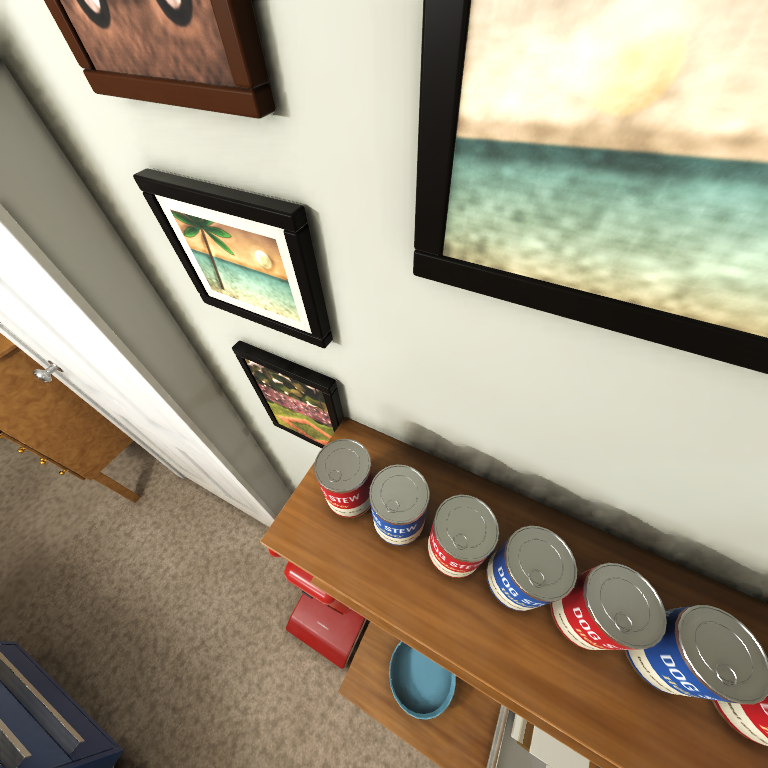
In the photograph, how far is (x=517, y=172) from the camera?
214mm

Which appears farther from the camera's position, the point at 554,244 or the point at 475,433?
the point at 475,433

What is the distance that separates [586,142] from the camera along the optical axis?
0.189 meters

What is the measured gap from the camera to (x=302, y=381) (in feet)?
1.833

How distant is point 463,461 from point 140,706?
1838mm

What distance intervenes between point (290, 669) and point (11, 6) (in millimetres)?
1930

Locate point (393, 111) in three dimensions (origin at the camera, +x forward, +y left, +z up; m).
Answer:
(0.239, -0.007, 0.186)

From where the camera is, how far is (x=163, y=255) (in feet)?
1.721

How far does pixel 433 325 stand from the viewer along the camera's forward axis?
14.46 inches

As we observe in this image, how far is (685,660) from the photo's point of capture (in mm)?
330

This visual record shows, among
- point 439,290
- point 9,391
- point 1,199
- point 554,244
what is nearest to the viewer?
point 554,244

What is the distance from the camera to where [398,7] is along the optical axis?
19.9 cm

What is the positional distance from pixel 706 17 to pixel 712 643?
0.477 m

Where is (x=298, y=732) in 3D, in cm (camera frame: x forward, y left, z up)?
(135.4, 33.1, -135.0)

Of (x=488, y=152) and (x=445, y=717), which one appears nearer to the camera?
(x=488, y=152)

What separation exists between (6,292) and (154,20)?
79.1 centimetres

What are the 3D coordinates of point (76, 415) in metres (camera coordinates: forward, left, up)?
(1.485, 1.307, -0.134)

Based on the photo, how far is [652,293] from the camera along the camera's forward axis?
0.228 meters

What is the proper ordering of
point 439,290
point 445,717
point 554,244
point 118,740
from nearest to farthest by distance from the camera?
point 554,244 → point 439,290 → point 445,717 → point 118,740

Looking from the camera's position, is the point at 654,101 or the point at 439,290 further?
the point at 439,290

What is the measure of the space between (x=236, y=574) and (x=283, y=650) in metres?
0.407

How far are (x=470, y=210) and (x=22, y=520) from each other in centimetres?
273.7

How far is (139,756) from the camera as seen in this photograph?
1.327 meters
